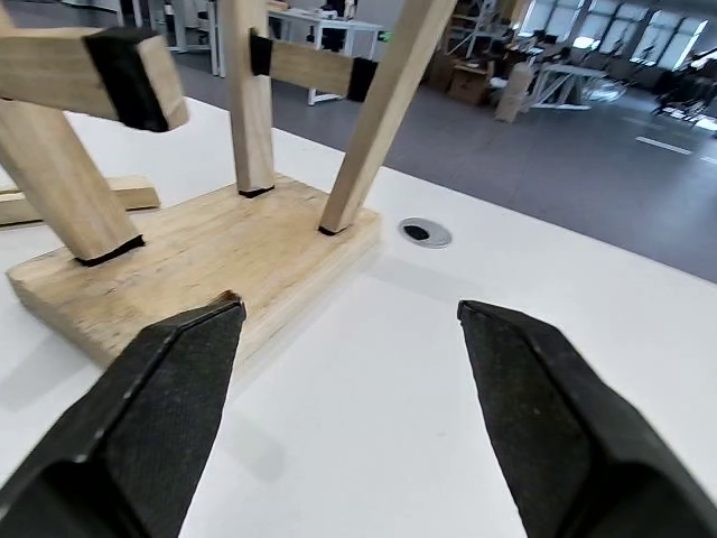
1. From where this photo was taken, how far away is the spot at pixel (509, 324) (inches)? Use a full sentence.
Measured from the camera, the spot at pixel (509, 324) is 3 in away.
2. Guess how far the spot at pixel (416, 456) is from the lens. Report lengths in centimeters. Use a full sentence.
The camera sees the spot at pixel (416, 456) at a depth of 18 cm.
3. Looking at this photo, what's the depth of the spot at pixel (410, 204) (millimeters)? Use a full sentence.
The spot at pixel (410, 204) is at a depth of 408 mm.
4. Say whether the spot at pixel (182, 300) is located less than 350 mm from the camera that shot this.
yes
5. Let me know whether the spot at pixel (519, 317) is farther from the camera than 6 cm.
yes
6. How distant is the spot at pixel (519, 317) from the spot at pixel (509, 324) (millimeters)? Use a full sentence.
In the real scene, the spot at pixel (509, 324) and the spot at pixel (519, 317) are separated by 5 mm, point to point.
